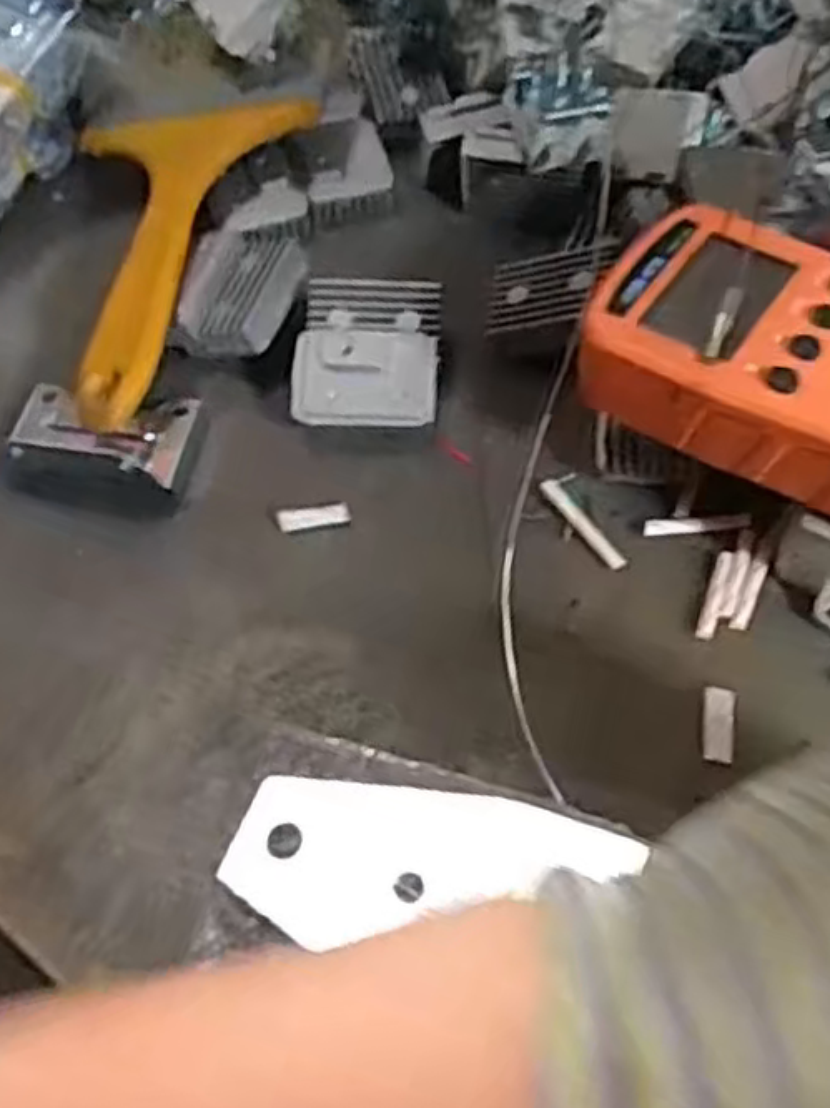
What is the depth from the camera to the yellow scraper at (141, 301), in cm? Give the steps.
Edges: (214, 107), (71, 497)
Actual size parallel to the image plane ≈ 14.6 cm
Size in pixels = √((214 − 71)² + (497 − 107)²) = 415 px
Focal length ≈ 1070 px
Distance from the camera = focal length × actual size ÷ size in pixels = 1070 × 14.6 ÷ 415 = 37.6 cm
